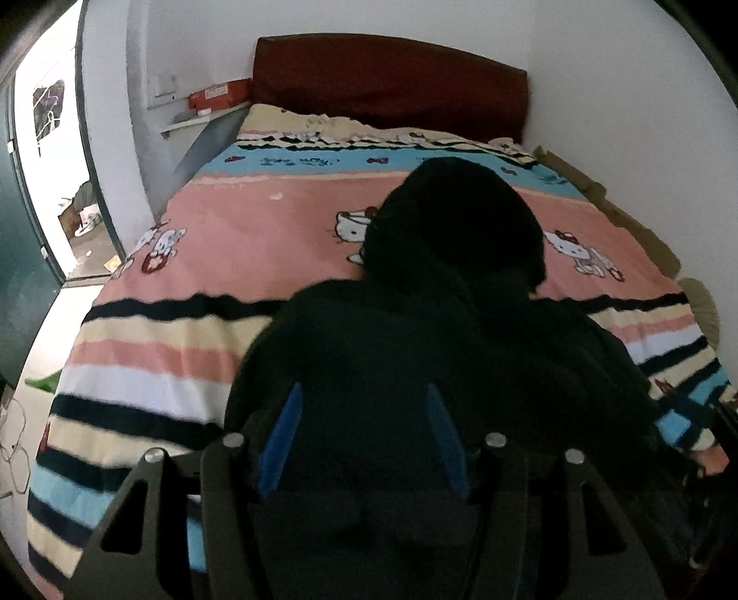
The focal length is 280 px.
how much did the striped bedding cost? Can't tell from a photo.
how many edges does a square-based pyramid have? A square-based pyramid has eight edges.
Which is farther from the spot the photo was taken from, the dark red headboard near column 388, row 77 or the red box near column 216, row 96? dark red headboard
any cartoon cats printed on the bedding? Yes, there are white cartoon cats on the pink part.
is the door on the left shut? No, it's standing open.
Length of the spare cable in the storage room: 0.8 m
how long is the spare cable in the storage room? 0.8 m
